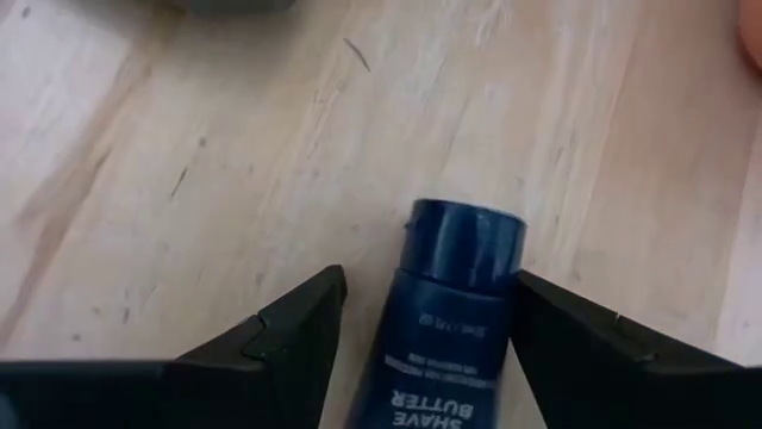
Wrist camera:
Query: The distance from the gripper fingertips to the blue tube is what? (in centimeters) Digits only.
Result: 2.8
